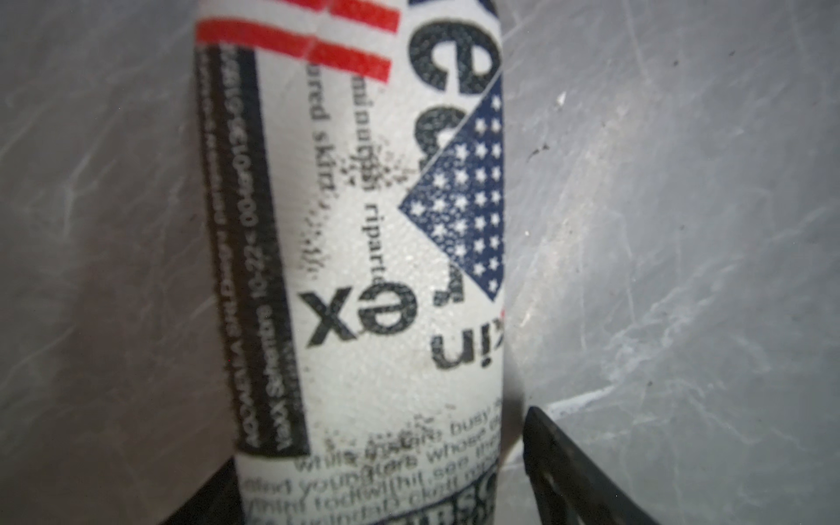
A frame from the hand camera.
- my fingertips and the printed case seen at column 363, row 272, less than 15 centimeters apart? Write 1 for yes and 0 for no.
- 1
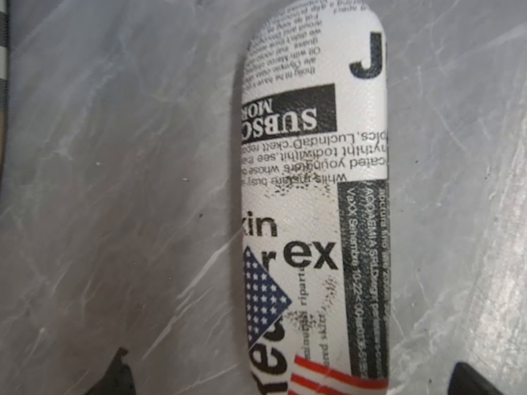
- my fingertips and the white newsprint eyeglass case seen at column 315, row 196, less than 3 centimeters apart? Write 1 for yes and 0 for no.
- 0
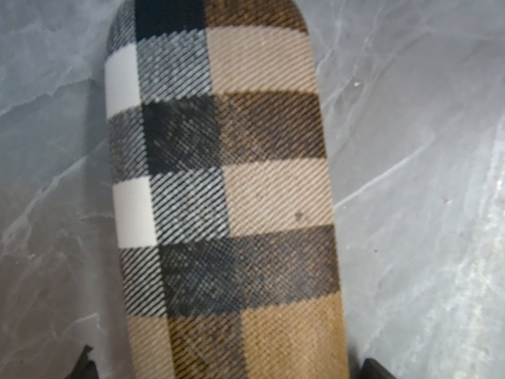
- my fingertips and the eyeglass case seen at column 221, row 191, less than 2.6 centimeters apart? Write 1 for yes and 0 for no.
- 0
